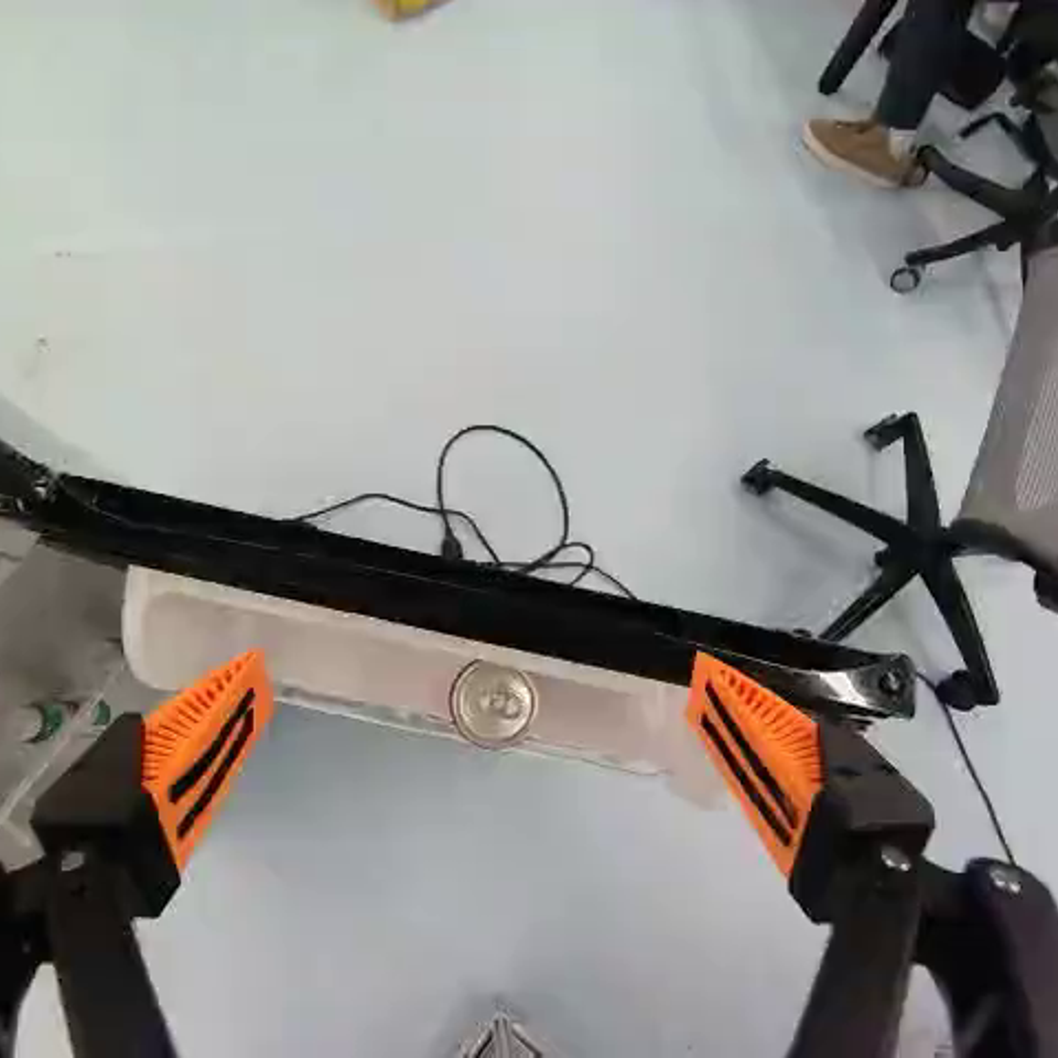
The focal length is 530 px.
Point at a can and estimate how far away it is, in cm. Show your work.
Position in the image: (492, 702)
Edges: (448, 695), (534, 717)
Size in the image = sqrt((534 - 448)^2 + (717 - 695)^2) = 89 px
Actual size: about 5.4 cm
Depth = focal length * actual size / size in the image = 530 * 5.4 / 89 = 32.2 cm
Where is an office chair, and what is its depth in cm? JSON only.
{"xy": [922, 541], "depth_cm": 98.6}
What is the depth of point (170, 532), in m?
0.27
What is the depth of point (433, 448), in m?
1.16
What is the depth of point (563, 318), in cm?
126.2
